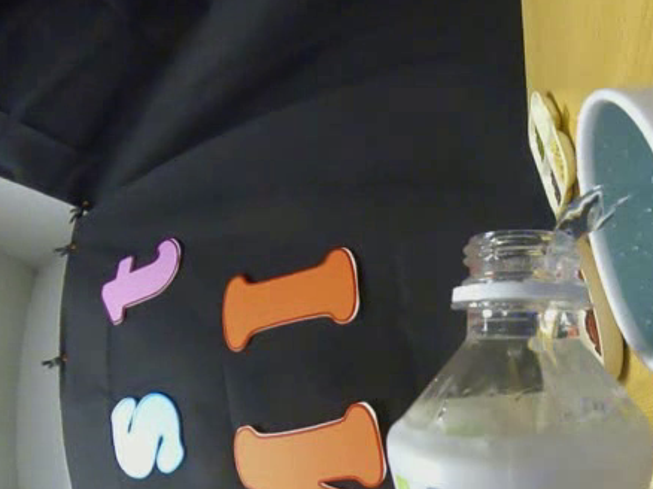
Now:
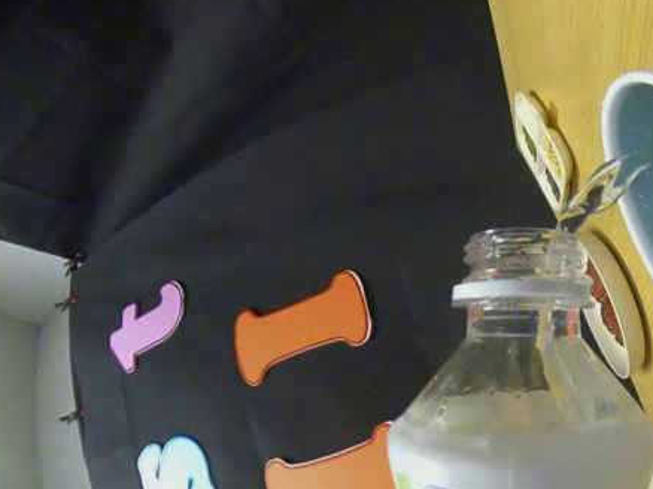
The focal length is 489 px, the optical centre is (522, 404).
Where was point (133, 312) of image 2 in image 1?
[129, 265]
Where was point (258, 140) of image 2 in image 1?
[278, 109]
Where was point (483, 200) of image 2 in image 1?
[487, 195]
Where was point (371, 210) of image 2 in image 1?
[377, 191]
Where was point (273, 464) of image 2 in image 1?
[244, 431]
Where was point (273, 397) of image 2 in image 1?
[253, 365]
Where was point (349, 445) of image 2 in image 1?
[322, 420]
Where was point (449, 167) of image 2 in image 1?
[461, 157]
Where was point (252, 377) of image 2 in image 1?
[235, 343]
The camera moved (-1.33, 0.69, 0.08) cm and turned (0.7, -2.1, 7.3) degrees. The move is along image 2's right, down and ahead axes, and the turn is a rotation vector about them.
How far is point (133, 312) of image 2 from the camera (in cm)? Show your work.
Same point in image 1: (129, 265)
Lens distortion: too large to triangulate
Depth by eye ≈ 88.7 cm
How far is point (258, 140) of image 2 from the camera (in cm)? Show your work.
Same point in image 1: (278, 109)
Lens distortion: too large to triangulate
Depth by eye ≈ 86.6 cm
